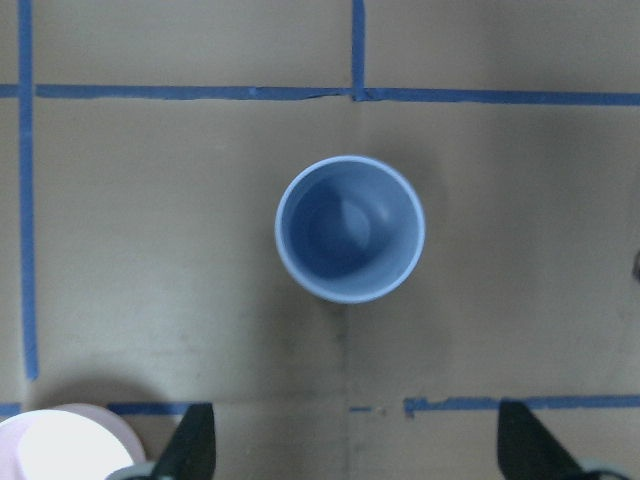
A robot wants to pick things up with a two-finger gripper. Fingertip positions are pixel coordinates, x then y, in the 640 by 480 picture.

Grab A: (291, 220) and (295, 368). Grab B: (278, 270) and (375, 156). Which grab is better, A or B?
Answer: B

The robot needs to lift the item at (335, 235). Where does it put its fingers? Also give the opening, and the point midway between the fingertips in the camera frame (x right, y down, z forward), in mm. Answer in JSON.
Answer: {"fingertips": [[337, 168], [337, 289]], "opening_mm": 90, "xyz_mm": [10, -7, 344]}

